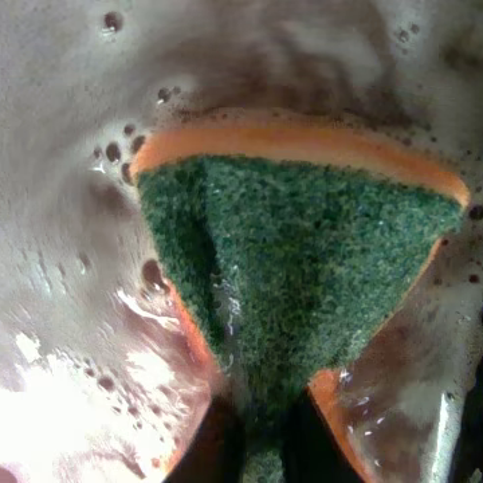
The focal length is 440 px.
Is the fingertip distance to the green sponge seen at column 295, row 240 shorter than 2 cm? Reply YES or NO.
NO
